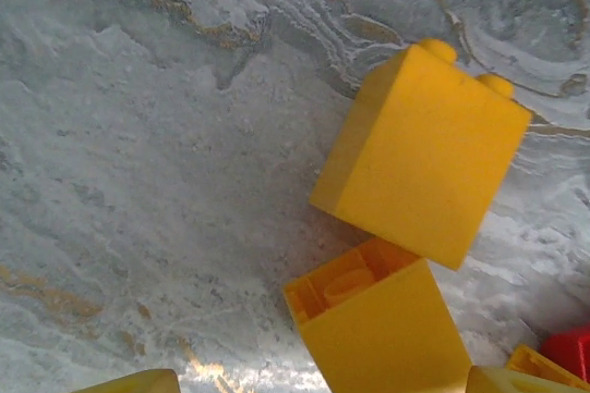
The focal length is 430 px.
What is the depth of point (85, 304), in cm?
11.1
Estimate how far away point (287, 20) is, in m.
0.110
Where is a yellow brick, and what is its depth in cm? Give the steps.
Pixel: (381, 355)
Endpoints: (325, 379), (447, 311)
Size in the image = √((447 - 325)² + (379 - 311)²) = 140 px
Physical size ≈ 3.1 cm
Depth = focal length · physical size / size in the image = 430 · 3.1 / 140 = 9.5 cm
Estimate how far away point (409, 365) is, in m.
0.095
